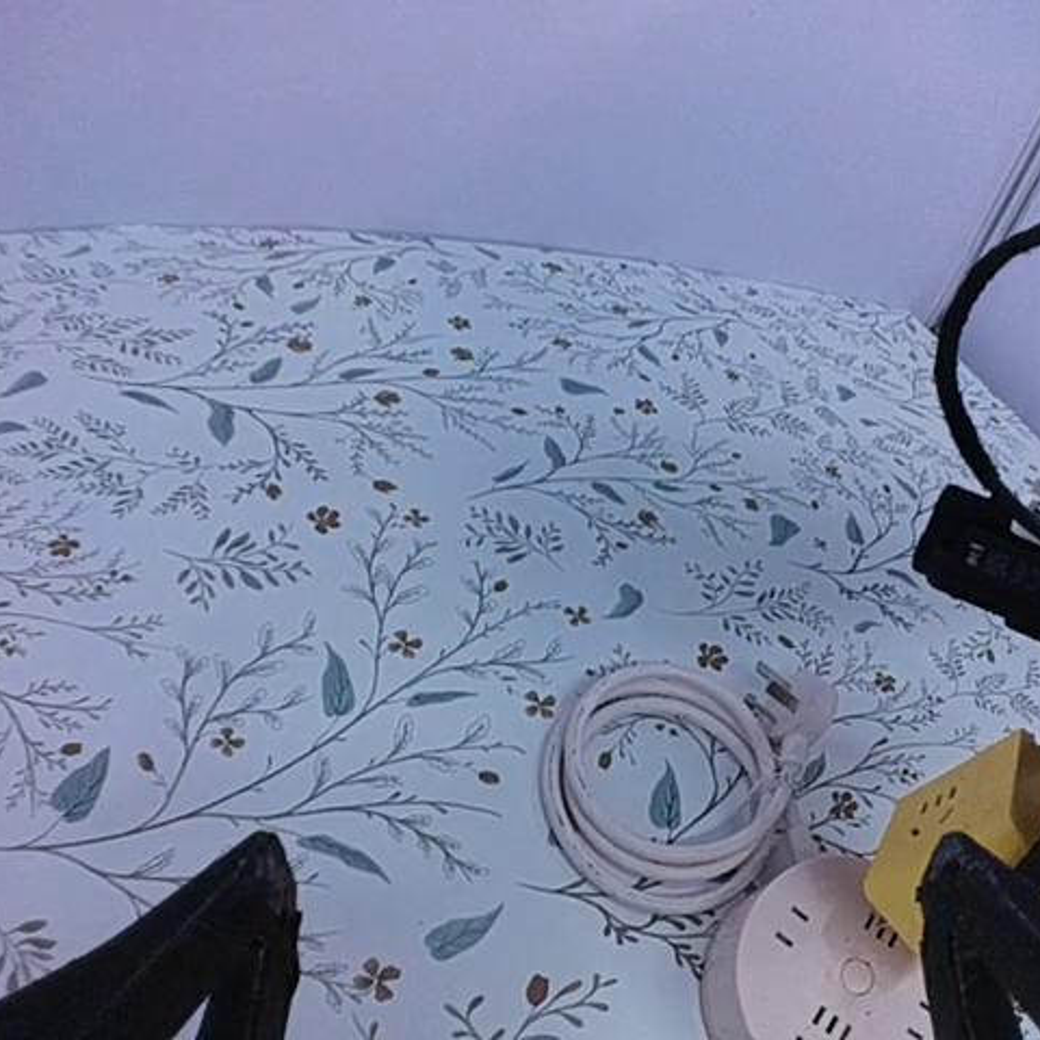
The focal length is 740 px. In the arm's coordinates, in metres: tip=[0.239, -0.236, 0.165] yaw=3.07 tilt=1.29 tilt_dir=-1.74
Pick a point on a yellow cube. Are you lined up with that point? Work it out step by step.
Yellow cube: at (1006, 796)
Where the gripper would land if it went straight down: (444, 1025)
Offset right in the image ≈ 0.146 m
Offset up in the image ≈ 0.051 m
Image right, in the arm's axes = (cos(yaw), sin(yaw)) = (cos(3.07), sin(3.07)) = (-0.997, 0.072)
Image up, in the arm's axes = (-sin(yaw), cos(yaw)) = (-0.072, -0.997)
Move = offset right × image right + offset up × image up = 0.146 × (-0.997, 0.072) + 0.051 × (-0.072, -0.997) = (-0.149, -0.040) m
Target = tip + move = (0.239, -0.236) + (-0.149, -0.040) = (0.090, -0.276) m
Length of the move = √((-0.149)² + (-0.040)²) = 0.154 m
Lined up (within 0.02 m)? 0.154 ≥ 0.02, so no
